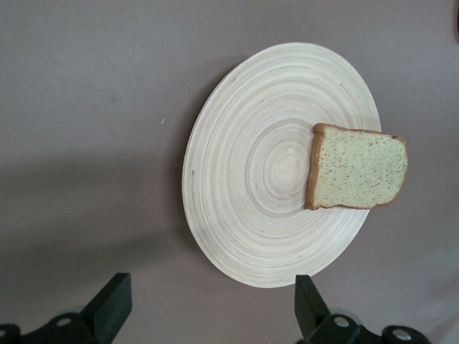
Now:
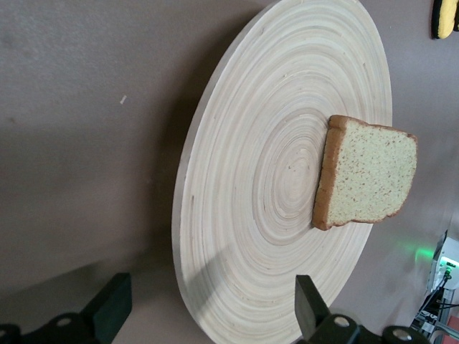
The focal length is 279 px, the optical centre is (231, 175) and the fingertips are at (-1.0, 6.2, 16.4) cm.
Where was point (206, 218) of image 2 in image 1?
[205, 186]
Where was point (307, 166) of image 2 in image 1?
[296, 161]
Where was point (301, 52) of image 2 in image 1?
[276, 84]
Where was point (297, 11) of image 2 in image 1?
[263, 62]
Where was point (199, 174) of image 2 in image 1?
[197, 159]
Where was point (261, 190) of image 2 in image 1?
[253, 175]
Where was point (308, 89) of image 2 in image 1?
[289, 106]
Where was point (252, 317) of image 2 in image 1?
[245, 259]
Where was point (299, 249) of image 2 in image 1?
[292, 223]
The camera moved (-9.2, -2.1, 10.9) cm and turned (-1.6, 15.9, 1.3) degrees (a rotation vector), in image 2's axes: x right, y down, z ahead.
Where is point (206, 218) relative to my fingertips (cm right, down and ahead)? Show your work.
Match in image 1: (205, 186)
Lens distortion: small
Corrected for the turn = (205, 186) rotated by (1.6, -15.9, -1.3) degrees = (123, 180)
Disparity in x = 123 − 206 = -83 px
Pixels from centre = 123 − 231 = -108 px
Depth = (focal length × move right − pixels from centre × move ahead) ÷ disparity = (279 × (-9.2) − (-108) × 10.9) ÷ (-83) = (-2566.8 − (-1177.2)) ÷ (-83) = -1389.6 ÷ (-83) = 16.7 cm
Right of the camera = (x − centre x) × depth ÷ focal length = (206 − 231) × 16.7 ÷ 279 = -1.5 cm
Down from the camera = (y − centre y) × depth ÷ focal length = (218 − 175) × 16.7 ÷ 279 = 2.6 cm
Offset = (right, down, depth) − fingertips = (-1.5, 2.6, 16.7) − (-1.0, 6.2, 16.4) = (-0.5, -3.6, 0.3) cm
Between the fingers? no
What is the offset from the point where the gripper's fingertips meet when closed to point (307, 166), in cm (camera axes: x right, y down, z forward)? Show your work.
Match in image 1: (296, 161)
Lens distortion: small
Corrected for the turn = (296, 161) rotated by (1.6, -15.9, -1.3) degrees = (217, 153)
Disparity in x = 217 − 307 = -90 px
Pixels from centre = 217 − 231 = -14 px
Depth = (focal length × move right − pixels from centre × move ahead) ÷ disparity = (279 × (-9.2) − (-14) × 10.9) ÷ (-90) = (-2566.8 − (-152.6)) ÷ (-90) = -2414.2 ÷ (-90) = 26.8 cm
Right of the camera = (x − centre x) × depth ÷ focal length = (307 − 231) × 26.8 ÷ 279 = 7.3 cm
Down from the camera = (y − centre y) × depth ÷ focal length = (166 − 175) × 26.8 ÷ 279 = -0.9 cm
Offset = (right, down, depth) − fingertips = (7.3, -0.9, 26.8) − (-1.0, 6.2, 16.4) = (8.3, -7.1, 10.4) cm
Between the fingers? no
